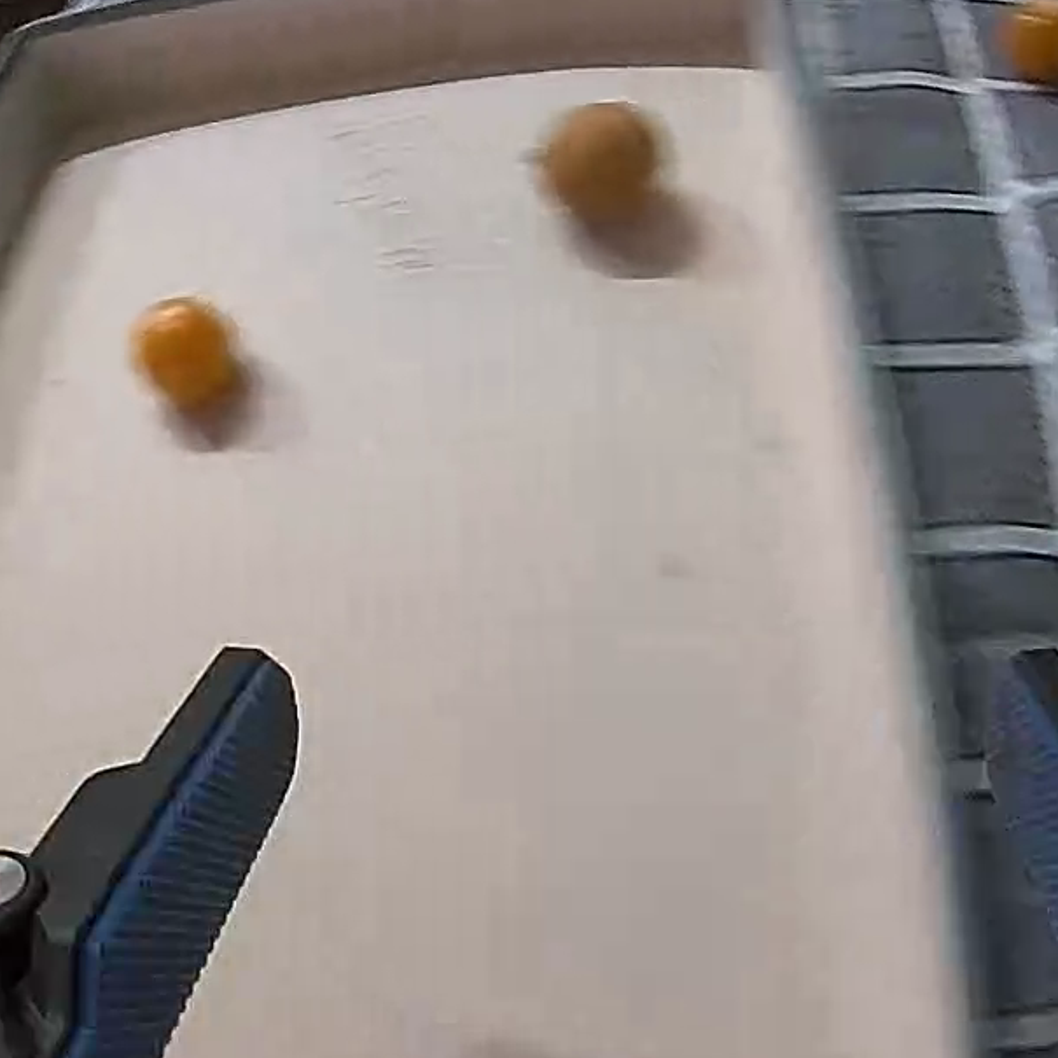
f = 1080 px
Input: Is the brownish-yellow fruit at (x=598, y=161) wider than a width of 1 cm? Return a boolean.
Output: True
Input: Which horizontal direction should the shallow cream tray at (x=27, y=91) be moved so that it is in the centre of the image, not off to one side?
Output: Right
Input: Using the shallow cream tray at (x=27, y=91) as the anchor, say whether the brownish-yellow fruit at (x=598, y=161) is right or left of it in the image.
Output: Right
